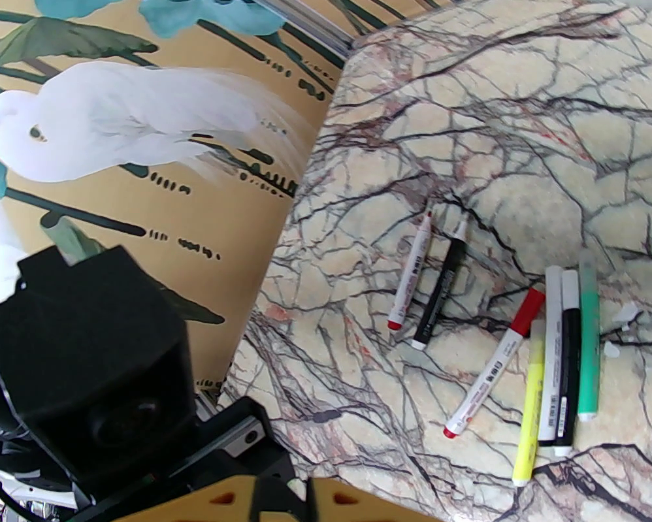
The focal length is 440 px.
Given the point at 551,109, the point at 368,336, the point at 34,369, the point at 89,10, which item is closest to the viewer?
the point at 34,369

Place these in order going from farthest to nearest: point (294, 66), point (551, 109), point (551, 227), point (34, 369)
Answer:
point (294, 66) > point (551, 109) > point (551, 227) > point (34, 369)

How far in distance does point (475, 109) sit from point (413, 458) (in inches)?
14.78

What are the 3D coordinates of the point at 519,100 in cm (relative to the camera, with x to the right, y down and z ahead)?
(21.0, -16.7, 41.2)

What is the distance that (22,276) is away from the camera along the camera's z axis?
84 millimetres

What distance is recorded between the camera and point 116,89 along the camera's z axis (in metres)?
0.607

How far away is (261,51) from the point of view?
734 mm

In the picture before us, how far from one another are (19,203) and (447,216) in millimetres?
603

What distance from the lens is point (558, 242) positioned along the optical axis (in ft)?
1.106

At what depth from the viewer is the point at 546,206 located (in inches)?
14.04

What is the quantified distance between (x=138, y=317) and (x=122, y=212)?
633 mm

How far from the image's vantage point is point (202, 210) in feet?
2.354

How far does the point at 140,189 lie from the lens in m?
0.655

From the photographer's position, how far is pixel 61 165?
576 millimetres

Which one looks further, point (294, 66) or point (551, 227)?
point (294, 66)

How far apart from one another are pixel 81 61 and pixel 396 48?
1.662ft

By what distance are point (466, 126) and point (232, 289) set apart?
488mm

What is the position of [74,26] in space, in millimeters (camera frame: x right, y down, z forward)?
(-400, -379, 544)

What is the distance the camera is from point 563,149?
354 mm

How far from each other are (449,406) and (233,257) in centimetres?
49.6

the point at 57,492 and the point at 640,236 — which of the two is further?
the point at 640,236

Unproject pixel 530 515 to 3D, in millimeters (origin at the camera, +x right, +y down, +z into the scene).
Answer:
(163, 196, 265)

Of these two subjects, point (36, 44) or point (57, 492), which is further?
point (36, 44)
